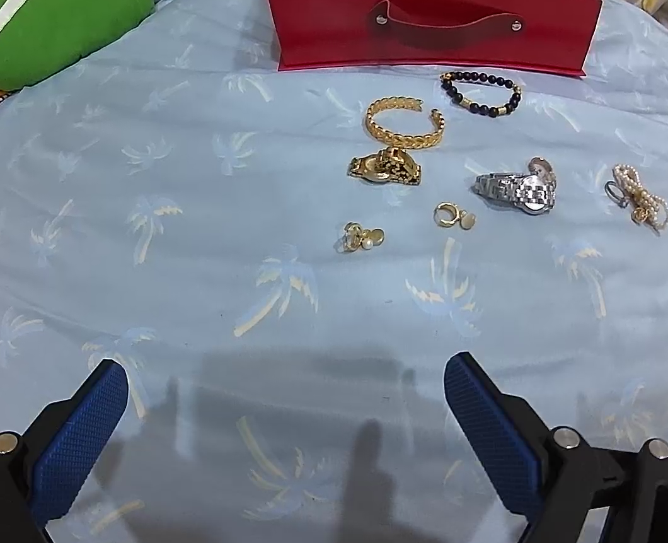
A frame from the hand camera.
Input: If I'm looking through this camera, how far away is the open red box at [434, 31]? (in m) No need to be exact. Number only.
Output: 0.26
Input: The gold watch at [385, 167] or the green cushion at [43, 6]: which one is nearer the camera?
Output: gold watch
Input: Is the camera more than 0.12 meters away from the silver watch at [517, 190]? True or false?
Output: True.
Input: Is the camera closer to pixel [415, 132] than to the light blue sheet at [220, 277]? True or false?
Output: False.
